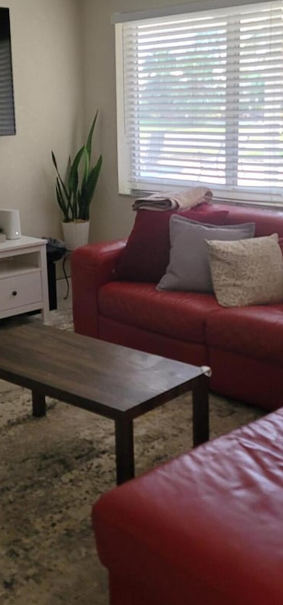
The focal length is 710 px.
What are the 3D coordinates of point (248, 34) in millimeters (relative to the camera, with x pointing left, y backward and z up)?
(-634, -4111, 1579)

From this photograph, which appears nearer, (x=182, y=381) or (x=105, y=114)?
(x=182, y=381)

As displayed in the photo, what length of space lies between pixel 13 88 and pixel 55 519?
10.6 ft

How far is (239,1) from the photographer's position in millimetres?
4042

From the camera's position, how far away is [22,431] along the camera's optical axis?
3.09m

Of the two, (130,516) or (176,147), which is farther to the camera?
(176,147)

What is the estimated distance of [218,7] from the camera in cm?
417

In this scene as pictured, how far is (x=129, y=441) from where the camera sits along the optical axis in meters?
2.24

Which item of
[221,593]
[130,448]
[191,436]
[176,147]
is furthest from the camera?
[176,147]

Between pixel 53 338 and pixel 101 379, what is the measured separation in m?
0.54

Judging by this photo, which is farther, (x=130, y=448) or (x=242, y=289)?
(x=242, y=289)

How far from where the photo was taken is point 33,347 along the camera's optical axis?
2.87 meters

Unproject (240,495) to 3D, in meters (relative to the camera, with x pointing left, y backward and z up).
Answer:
(-0.24, -1.74, -0.46)

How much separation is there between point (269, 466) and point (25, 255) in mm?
3143

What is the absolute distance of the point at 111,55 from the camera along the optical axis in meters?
4.95

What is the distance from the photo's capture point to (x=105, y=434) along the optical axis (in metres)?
3.06

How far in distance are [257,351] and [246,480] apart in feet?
4.35

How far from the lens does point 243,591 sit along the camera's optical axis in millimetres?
1448

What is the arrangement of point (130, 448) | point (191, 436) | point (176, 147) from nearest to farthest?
point (130, 448) < point (191, 436) < point (176, 147)

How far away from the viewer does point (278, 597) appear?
141 centimetres

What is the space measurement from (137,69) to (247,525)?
387 centimetres

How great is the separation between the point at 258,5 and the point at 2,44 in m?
1.64

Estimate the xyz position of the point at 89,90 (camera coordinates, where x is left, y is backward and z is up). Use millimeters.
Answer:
(384, -5188, 1572)
